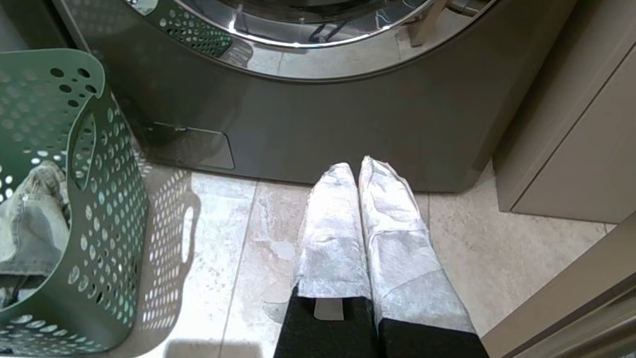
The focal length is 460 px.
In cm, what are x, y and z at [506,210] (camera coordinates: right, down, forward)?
(35.0, 5.8, 85.5)

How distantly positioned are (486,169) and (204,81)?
0.562 metres

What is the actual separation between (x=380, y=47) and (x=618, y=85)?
30.5 centimetres

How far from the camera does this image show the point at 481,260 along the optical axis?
0.810m

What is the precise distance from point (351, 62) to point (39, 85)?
1.557ft

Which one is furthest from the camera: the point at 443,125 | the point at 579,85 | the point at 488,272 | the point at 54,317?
the point at 488,272

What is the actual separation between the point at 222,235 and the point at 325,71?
37.5 cm

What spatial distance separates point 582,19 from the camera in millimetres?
584

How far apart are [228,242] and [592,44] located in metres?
0.631

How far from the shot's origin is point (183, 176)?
0.903m

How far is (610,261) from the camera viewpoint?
0.316 meters

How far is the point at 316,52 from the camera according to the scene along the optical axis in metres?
0.593

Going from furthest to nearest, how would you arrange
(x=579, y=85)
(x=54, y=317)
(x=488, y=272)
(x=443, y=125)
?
(x=488, y=272)
(x=443, y=125)
(x=579, y=85)
(x=54, y=317)

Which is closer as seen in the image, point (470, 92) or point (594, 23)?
point (594, 23)

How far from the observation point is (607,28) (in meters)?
0.549

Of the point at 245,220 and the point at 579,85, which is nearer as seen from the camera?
the point at 579,85

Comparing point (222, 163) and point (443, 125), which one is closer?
point (443, 125)

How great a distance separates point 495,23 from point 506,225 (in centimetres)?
42.3

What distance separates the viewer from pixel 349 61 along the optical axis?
60.3cm

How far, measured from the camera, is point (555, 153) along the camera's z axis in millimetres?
701

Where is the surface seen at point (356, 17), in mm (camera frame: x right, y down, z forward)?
(46, -195, 558)

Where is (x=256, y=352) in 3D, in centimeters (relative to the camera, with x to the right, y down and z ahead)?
(-9.9, 27.6, 72.3)

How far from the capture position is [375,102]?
0.671m
